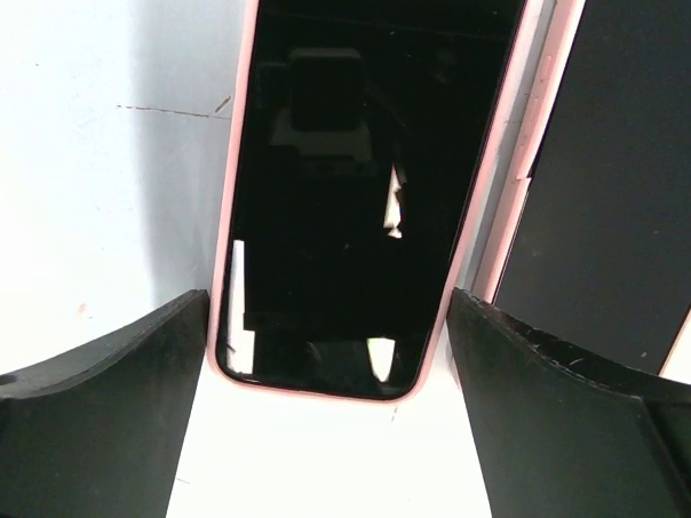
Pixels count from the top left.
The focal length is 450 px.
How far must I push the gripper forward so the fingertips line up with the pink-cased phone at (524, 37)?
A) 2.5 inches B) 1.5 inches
B)

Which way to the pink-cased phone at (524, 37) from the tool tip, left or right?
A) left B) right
B)

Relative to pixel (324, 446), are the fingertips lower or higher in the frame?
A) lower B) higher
B)

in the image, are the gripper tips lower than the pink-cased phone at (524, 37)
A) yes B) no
A)

